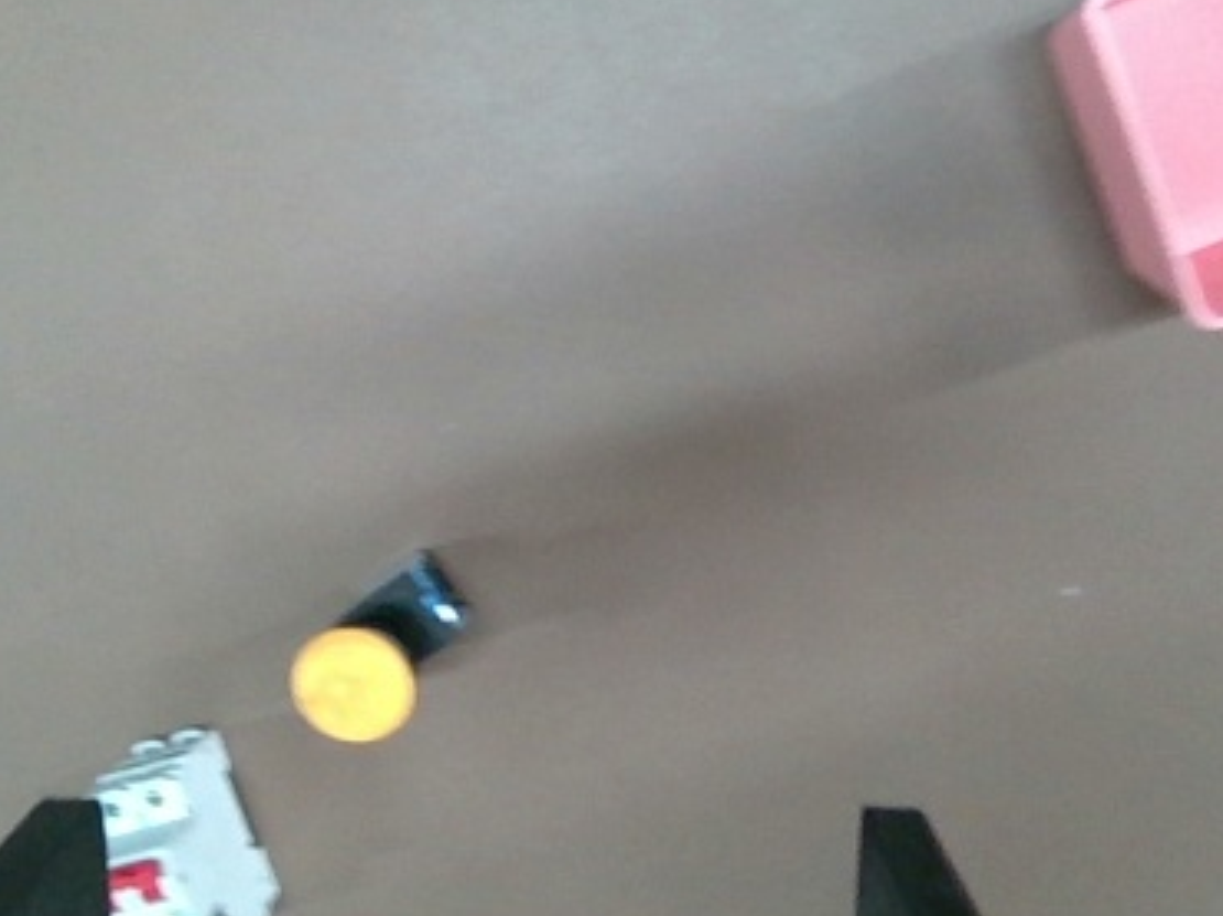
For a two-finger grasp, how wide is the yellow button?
4.1 cm
